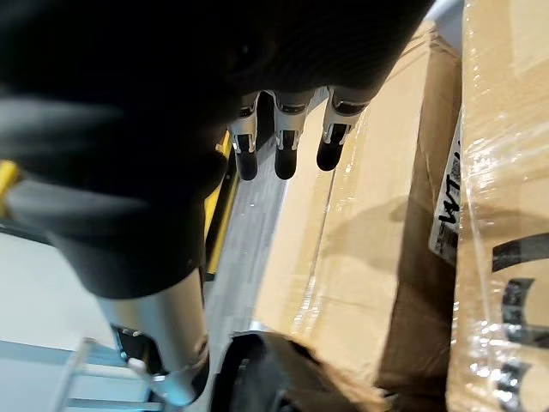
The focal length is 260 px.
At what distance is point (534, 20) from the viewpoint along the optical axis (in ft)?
0.511

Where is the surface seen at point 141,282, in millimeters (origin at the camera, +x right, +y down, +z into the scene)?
(-35, 18, 72)

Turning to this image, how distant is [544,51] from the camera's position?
146 mm

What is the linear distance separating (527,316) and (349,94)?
129 millimetres

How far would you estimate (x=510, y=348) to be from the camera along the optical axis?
0.390 feet

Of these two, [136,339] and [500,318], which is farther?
[500,318]

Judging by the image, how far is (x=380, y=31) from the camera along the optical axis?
0.229 feet

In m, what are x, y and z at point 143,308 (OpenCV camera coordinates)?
(-0.038, 0.028, 0.080)

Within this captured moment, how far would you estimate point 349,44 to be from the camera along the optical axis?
0.231 ft

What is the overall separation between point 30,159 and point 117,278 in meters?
0.035

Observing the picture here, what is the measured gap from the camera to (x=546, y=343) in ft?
0.356

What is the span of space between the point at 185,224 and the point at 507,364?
156 mm

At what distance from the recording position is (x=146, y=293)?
75 millimetres

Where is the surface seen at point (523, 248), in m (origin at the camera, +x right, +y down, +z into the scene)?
(0.127, 0.016, 0.128)

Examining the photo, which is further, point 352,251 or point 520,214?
point 352,251

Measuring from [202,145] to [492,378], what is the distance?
0.538ft

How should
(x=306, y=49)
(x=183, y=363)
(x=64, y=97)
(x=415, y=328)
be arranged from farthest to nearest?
(x=415, y=328) → (x=183, y=363) → (x=306, y=49) → (x=64, y=97)

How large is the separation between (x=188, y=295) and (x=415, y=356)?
0.177 m

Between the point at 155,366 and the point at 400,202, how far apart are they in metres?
0.200

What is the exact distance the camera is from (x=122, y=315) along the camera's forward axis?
0.268 feet

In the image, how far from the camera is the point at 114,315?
0.082m

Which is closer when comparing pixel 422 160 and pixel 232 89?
pixel 232 89

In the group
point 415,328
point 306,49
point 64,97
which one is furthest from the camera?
point 415,328
